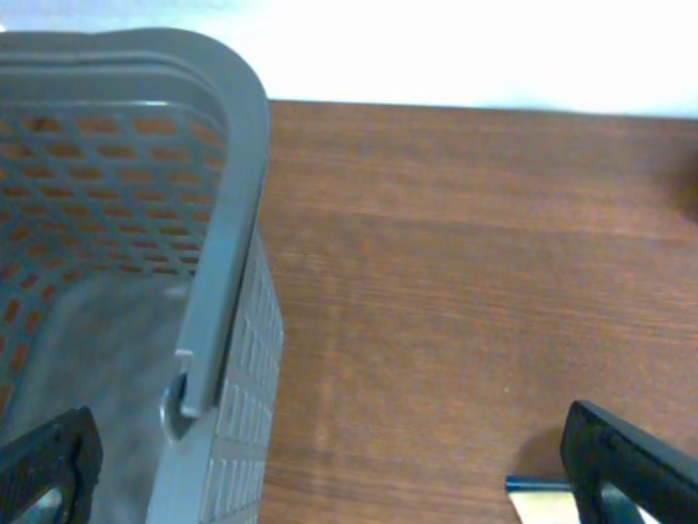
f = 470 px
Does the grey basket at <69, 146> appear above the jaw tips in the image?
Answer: Yes.
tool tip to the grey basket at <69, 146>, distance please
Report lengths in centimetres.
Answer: Roughly 31.9 centimetres.
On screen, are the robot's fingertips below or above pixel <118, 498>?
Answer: Above.
